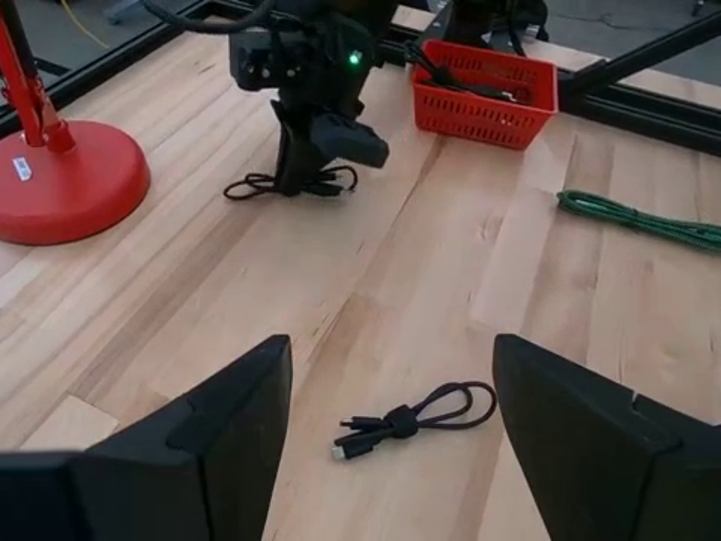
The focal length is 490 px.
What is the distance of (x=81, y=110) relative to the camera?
529 mm

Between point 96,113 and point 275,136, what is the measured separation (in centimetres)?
20.0

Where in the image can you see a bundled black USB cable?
(271, 185)

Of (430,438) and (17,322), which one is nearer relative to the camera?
(430,438)

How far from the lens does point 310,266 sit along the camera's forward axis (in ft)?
1.34

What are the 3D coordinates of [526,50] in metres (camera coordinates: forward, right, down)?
(0.700, 0.238, -0.315)

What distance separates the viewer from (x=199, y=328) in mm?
362

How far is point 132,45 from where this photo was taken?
59.8 centimetres

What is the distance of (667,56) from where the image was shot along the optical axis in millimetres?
520

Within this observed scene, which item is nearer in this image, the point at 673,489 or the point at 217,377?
the point at 673,489

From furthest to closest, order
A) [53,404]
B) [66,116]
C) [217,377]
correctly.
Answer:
1. [66,116]
2. [53,404]
3. [217,377]

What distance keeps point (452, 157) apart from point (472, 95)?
6.5 cm

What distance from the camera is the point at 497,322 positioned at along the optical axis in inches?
15.34

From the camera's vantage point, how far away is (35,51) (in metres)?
2.28

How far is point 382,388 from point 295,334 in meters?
0.08

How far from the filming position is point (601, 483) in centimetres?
7.0

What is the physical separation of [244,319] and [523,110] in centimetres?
34.9

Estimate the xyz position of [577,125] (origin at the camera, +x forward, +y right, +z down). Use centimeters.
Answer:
(59.0, 26.2, -17.5)
